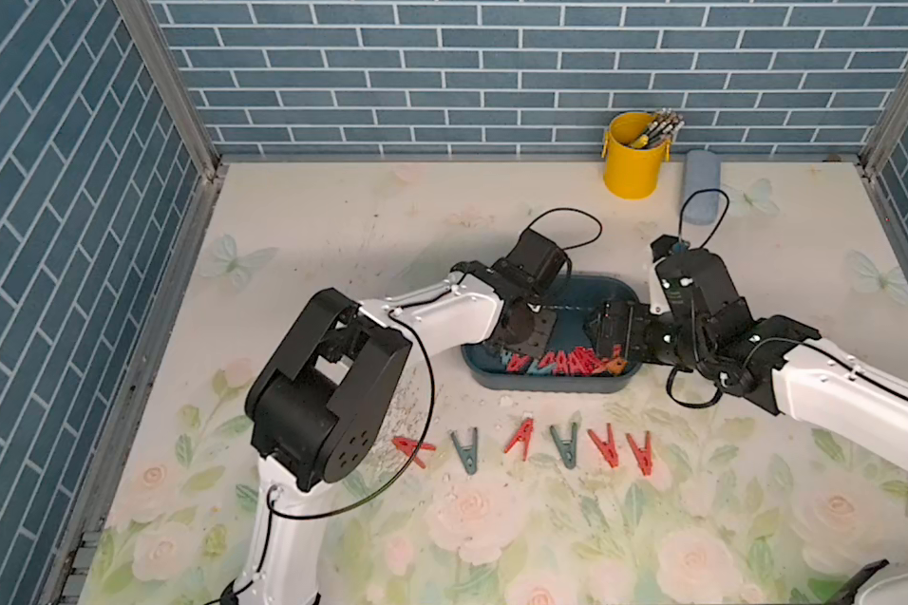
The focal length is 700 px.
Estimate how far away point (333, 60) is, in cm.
111.1
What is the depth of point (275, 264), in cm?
109.0
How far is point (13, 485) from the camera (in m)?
0.785
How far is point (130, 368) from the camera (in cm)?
102.6
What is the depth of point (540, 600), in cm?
78.9
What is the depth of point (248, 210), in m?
1.177
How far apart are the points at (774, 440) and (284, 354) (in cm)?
65.4
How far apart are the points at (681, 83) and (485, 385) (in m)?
0.581
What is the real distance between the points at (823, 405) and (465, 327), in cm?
32.1
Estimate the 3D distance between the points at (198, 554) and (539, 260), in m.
0.529
